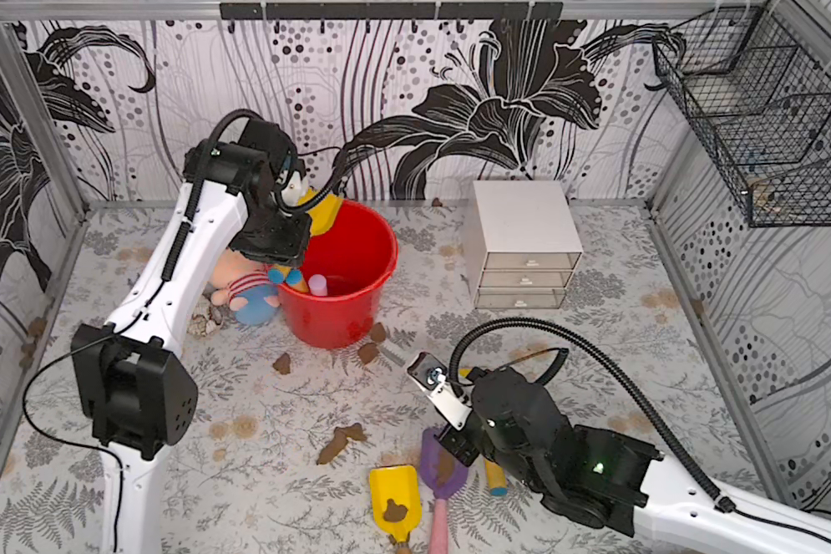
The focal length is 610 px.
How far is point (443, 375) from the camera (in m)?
0.64
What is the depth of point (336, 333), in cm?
101.1
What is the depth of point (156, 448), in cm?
58.1
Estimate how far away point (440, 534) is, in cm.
81.5
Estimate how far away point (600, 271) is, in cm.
113.1
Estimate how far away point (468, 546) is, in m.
0.83
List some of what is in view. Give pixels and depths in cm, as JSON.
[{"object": "yellow trowel wooden handle", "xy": [396, 490], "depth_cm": 86.3}, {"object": "white mini drawer cabinet", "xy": [525, 246], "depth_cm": 97.3}]
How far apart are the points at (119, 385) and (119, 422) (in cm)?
3.5
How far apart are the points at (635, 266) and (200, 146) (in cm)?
86.5
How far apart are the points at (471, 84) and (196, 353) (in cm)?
66.4
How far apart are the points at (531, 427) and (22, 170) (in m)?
0.95
